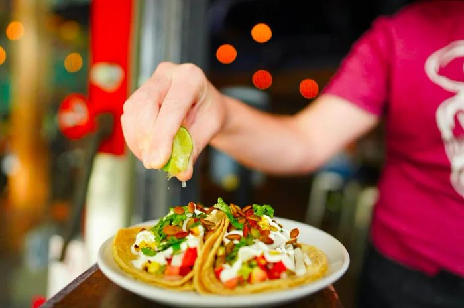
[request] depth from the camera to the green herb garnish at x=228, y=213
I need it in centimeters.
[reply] 69.0 cm
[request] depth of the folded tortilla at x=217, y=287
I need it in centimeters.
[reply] 59.7 cm
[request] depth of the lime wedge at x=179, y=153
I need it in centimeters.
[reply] 67.3 cm
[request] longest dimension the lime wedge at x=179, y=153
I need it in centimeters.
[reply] 4.7 cm
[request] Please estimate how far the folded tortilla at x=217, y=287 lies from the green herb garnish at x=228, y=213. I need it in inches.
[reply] 4.3 in
